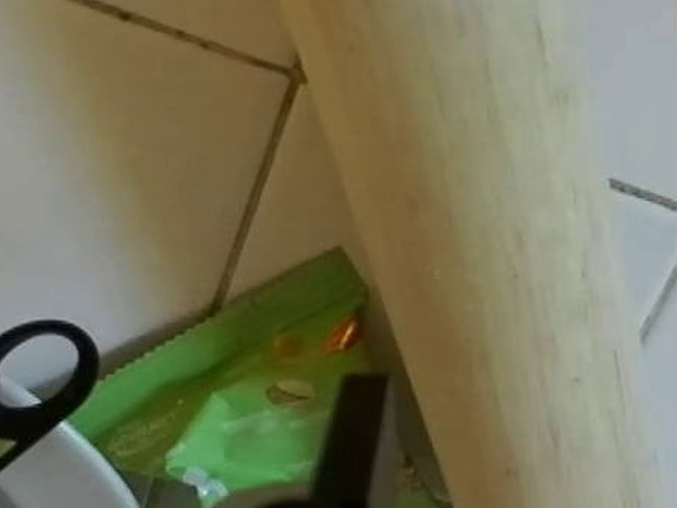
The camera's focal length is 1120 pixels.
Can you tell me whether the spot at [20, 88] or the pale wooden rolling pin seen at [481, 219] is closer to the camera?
the pale wooden rolling pin seen at [481, 219]

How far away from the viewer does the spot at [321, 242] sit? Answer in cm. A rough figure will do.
approximately 29 cm

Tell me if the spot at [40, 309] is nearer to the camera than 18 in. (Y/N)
Y

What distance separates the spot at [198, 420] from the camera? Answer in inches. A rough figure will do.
approximately 12 in

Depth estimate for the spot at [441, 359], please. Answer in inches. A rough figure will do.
approximately 10 in

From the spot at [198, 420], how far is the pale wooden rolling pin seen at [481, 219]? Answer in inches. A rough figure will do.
approximately 4 in

